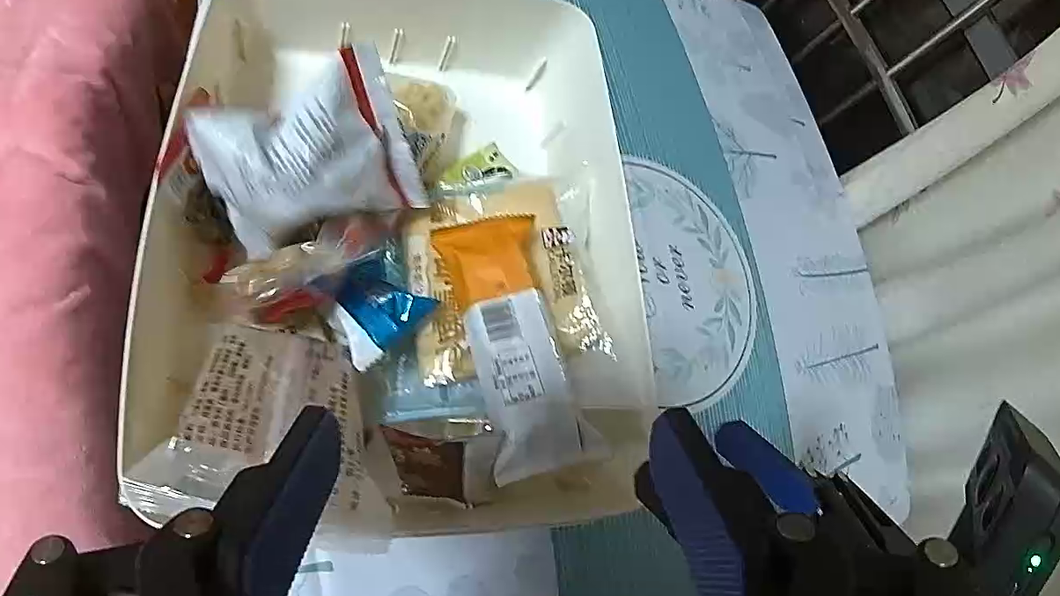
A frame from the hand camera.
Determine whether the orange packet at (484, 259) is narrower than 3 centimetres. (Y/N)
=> N
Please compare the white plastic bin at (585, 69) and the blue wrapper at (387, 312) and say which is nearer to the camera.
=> the blue wrapper
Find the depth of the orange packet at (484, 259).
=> around 25.8 centimetres
